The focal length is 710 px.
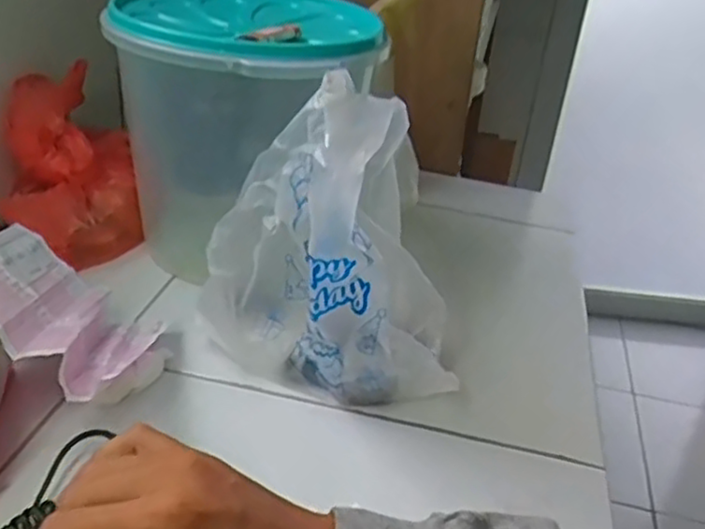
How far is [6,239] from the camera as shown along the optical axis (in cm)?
54.7

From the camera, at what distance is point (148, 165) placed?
67.8cm

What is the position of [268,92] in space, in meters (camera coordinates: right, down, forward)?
(-0.078, -0.160, 0.662)

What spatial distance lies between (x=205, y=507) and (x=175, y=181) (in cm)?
43.5

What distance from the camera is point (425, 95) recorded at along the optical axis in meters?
0.916

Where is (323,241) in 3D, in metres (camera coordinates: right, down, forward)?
(-0.019, -0.015, 0.464)

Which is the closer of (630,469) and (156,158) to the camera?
(156,158)

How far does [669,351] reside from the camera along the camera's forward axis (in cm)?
189.7

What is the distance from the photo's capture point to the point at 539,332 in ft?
3.359

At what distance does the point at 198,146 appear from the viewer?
2.228 ft

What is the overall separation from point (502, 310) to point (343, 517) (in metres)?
0.703

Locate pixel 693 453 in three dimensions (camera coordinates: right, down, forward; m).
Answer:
(0.783, 0.435, 1.615)

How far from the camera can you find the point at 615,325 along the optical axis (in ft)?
6.425

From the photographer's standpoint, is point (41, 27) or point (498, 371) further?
point (498, 371)

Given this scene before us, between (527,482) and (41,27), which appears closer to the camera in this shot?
(527,482)

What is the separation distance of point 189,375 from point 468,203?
0.550 metres

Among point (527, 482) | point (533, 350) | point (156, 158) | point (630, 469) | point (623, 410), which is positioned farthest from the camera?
point (623, 410)

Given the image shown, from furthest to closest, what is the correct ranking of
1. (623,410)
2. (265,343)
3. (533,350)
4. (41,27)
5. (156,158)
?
(623,410), (533,350), (41,27), (156,158), (265,343)

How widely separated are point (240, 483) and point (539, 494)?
0.260 metres

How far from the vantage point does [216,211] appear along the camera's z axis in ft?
2.349

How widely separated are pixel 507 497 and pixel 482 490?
0.018 meters

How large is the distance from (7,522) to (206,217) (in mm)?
361

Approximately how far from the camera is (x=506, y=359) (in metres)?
1.074
